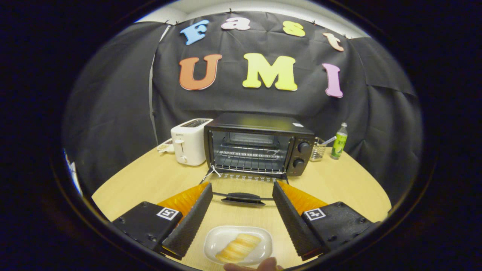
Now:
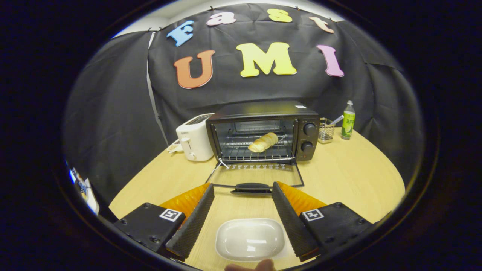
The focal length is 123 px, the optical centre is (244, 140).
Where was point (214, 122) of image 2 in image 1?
[213, 129]
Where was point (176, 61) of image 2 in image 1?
[182, 59]
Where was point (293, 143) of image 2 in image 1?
[286, 159]
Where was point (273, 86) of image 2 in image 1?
[272, 100]
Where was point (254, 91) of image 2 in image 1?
[253, 102]
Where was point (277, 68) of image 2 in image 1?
[279, 82]
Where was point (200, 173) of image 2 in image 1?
[190, 178]
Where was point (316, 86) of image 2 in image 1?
[313, 105]
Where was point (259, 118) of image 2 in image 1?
[257, 132]
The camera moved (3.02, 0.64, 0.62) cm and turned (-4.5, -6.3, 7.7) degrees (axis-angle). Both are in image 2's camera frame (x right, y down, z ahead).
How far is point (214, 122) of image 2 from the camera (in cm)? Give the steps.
Match in image 1: (213, 129)
Lens distortion: small
Corrected for the turn = (213, 129) rotated by (4.5, 6.3, -7.7) degrees = (225, 123)
Shift in x = 225 - 214 = 11 px
Pixels from centre = 225 - 244 = -19 px
Depth = (focal length * move right - pixels from centre * move ahead) / shift = (123 * 3.02 - (-19) * 0.62) / 11 = (371.46 - (-11.78)) / 11 = 383.24 / 11 = 34.8 cm
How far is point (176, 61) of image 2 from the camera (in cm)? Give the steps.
Match in image 1: (182, 59)
Lens distortion: too large to triangulate
Estimated depth ≈ 61.0 cm
